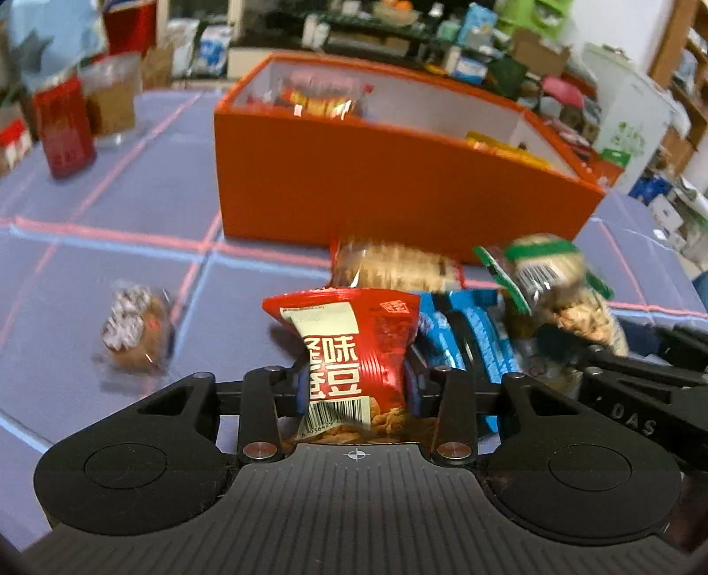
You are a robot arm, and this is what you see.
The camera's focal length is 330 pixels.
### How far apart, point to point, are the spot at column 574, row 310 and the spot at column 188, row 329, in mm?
233 mm

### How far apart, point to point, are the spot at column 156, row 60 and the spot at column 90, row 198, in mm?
1392 mm

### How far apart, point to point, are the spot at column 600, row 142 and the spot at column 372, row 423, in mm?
2023 mm

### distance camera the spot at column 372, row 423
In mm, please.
117 mm

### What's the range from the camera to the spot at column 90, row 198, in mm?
234 mm

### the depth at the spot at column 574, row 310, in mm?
166 mm

